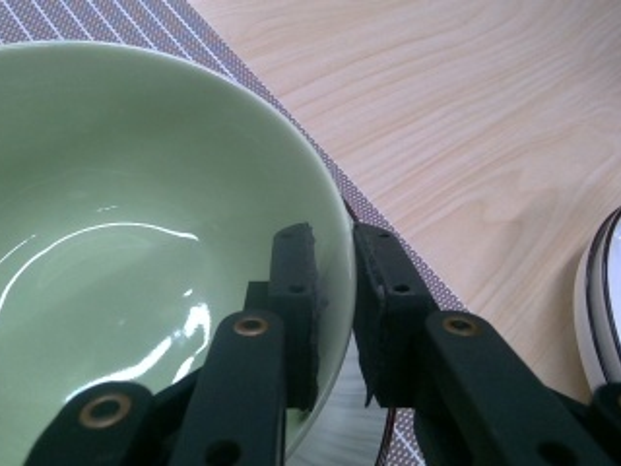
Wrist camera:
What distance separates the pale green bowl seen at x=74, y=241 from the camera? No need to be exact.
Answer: 6 in
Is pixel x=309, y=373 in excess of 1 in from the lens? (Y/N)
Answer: Y
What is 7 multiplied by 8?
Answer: Seven multiplied by eight is 56.
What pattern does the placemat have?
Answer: Woven with light diagonal stripes
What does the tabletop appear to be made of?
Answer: The tabletop appears to be made of light-coloured wood or a wood-look laminate.
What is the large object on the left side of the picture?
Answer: A pale green bowl
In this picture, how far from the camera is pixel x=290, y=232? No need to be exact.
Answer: 4 in
